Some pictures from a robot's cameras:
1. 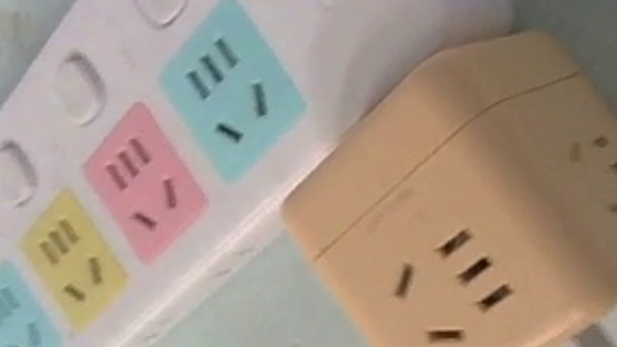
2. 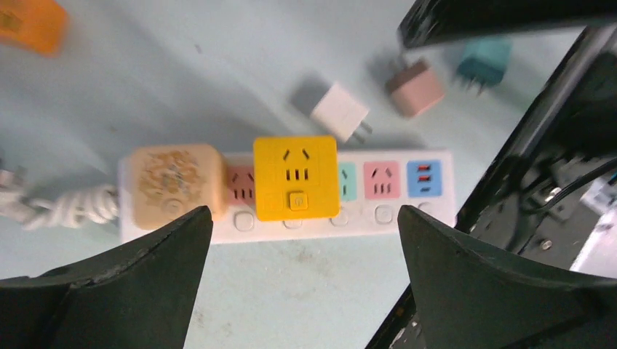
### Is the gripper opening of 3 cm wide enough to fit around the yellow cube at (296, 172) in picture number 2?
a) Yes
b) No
b)

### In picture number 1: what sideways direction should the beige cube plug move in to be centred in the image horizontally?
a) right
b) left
b)

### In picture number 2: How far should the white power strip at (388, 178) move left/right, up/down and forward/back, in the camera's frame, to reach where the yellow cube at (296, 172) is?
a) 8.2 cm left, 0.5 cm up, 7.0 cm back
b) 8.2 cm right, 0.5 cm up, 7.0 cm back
a)

